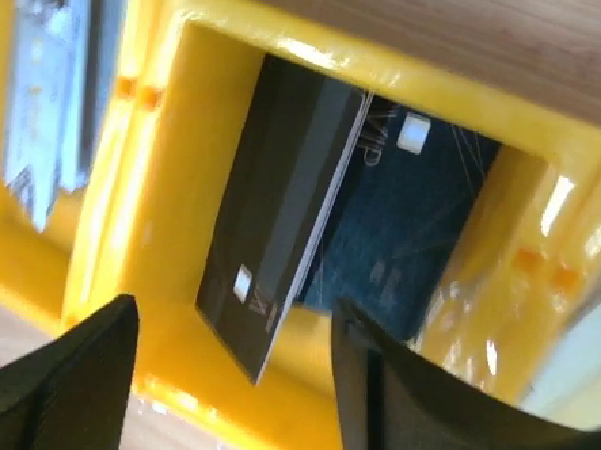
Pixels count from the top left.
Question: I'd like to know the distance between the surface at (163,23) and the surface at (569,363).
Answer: 17.7 cm

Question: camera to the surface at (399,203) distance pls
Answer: 20.7 cm

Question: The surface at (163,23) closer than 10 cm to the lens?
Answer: Nope

